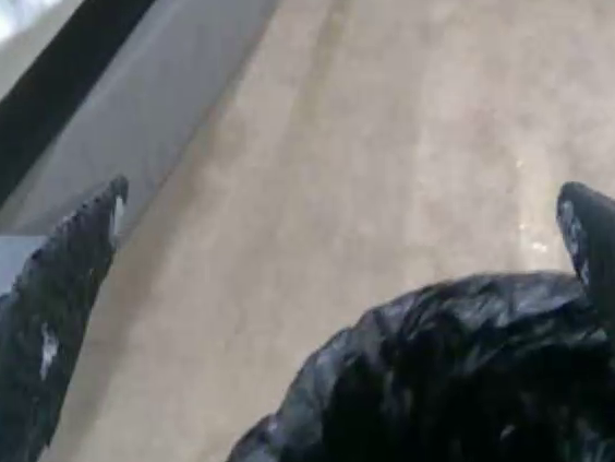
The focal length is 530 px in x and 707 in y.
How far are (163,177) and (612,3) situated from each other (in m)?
0.767

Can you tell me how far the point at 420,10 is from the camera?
3.147 ft

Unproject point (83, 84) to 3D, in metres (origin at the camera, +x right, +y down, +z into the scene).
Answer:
(-0.232, -0.114, 0.538)

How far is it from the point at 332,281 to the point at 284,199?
136 millimetres

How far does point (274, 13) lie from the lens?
3.383ft

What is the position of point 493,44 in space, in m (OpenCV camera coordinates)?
(0.305, -0.230, 0.859)

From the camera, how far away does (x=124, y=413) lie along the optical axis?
0.558 meters

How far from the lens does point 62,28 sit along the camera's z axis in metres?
0.489

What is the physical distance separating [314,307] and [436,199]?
196mm

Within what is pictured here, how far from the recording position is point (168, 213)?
2.409 ft

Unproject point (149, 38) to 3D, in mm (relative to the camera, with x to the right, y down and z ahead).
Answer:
(-196, -179, 644)

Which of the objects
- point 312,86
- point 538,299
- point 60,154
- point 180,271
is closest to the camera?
point 538,299

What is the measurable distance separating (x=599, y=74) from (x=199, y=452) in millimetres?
681

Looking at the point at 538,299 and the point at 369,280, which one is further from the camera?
the point at 369,280

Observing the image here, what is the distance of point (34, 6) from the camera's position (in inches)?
15.50

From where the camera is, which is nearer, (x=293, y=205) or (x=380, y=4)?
(x=293, y=205)

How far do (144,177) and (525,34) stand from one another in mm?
628

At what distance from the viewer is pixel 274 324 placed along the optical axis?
1.970 feet

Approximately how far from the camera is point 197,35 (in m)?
0.755

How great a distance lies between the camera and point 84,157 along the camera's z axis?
1.841ft

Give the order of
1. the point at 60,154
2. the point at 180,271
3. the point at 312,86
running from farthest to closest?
the point at 312,86
the point at 180,271
the point at 60,154

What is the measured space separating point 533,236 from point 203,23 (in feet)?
1.642

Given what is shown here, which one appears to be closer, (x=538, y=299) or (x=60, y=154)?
(x=538, y=299)
